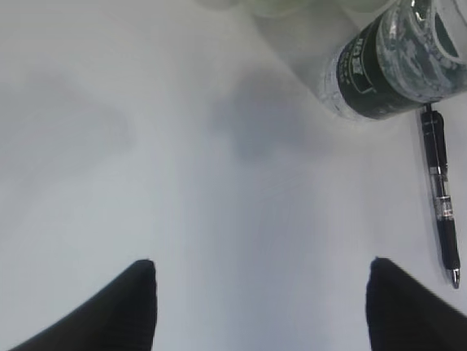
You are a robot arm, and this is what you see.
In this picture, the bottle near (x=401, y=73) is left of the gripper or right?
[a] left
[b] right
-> [b]
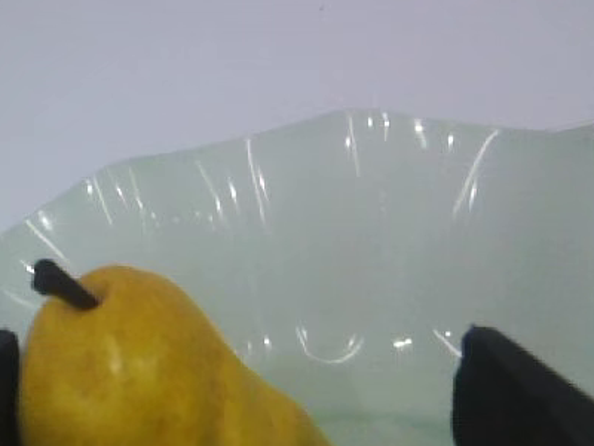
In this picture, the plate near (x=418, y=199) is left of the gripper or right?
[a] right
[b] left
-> [a]
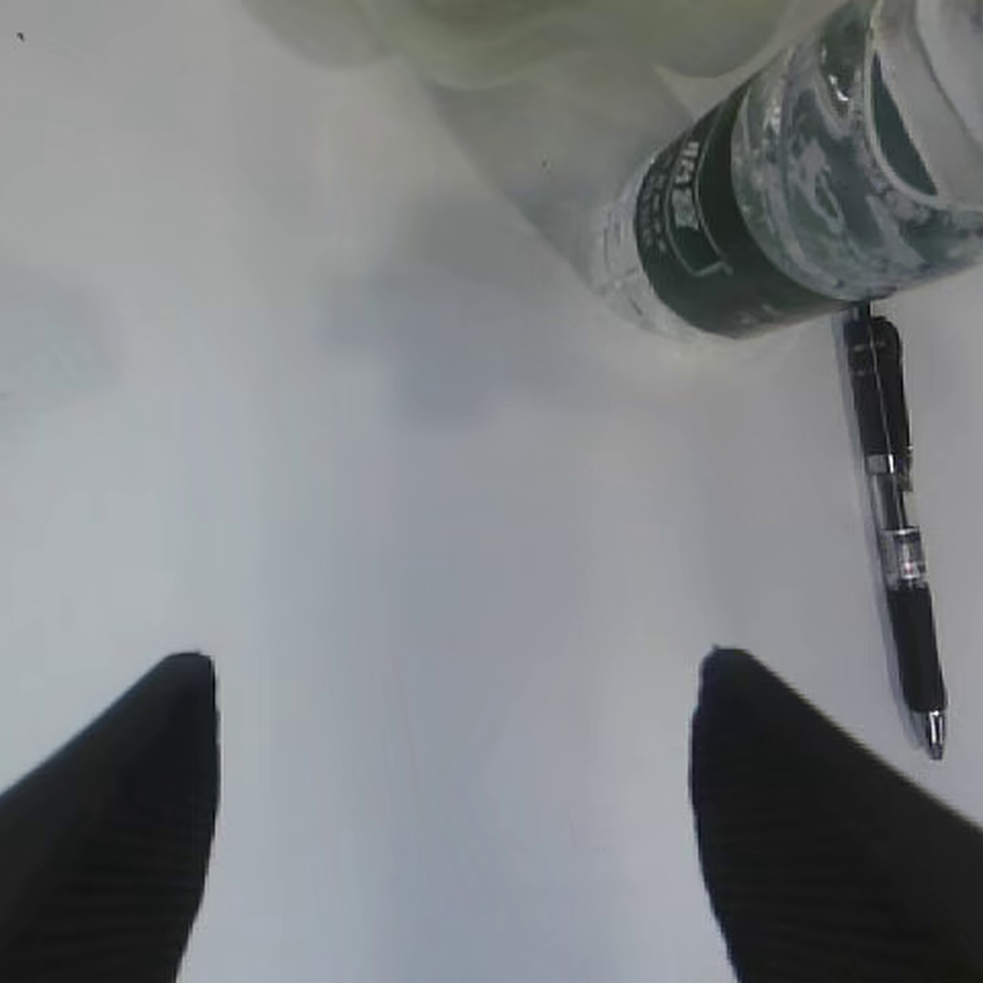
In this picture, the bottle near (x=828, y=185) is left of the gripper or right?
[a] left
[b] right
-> [b]
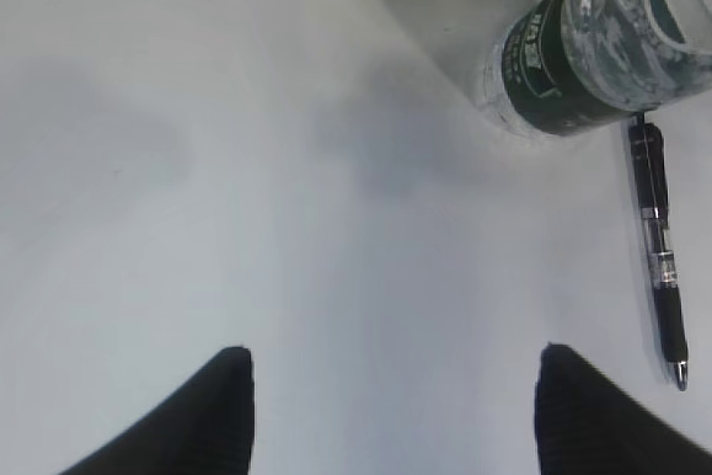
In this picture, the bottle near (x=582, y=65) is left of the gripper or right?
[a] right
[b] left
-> [a]
